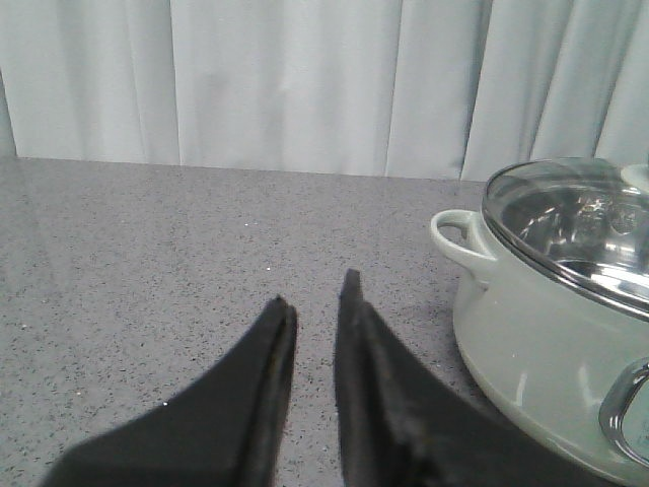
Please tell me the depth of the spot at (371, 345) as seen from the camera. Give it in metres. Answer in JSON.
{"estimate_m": 0.097}
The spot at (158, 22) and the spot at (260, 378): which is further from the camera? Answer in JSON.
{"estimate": "spot at (158, 22)"}
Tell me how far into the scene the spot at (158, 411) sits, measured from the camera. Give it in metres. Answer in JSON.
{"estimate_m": 0.069}
